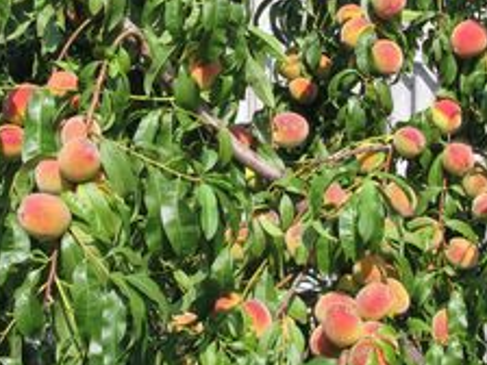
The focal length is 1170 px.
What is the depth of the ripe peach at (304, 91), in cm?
198.7
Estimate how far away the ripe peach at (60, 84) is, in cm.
152.1
